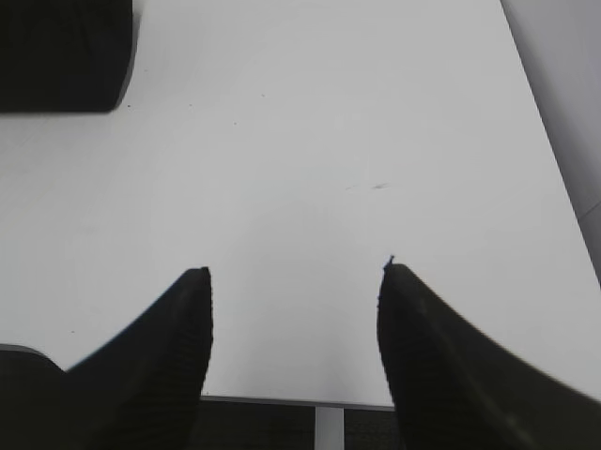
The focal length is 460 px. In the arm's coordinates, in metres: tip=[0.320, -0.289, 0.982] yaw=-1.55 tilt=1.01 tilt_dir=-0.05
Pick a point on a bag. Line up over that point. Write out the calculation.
Bag: pixel (61, 52)
Where the gripper would land: (261, 425)
Offset right in the picture ≈ -0.164 m
Offset up in the picture ≈ 0.257 m
Picture right, in the arm's axes = (cos(yaw), sin(yaw)) = (cos(-1.55), sin(-1.55)) = (0.021, -1.000)
Picture up, in the arm's axes = (-sin(yaw), cos(yaw)) = (1.000, 0.021)
Move = offset right · picture right + offset up · picture up = -0.164 · (0.021, -1.000) + 0.257 · (1.000, 0.021) = (0.254, 0.169) m
Target = tip + move = (0.320, -0.289) + (0.254, 0.169) = (0.574, -0.120) m
Distance to move = √(0.254² + 0.169²) = 0.305 m
Lined up already (within 0.02 m)? 0.305 ≥ 0.02, so no
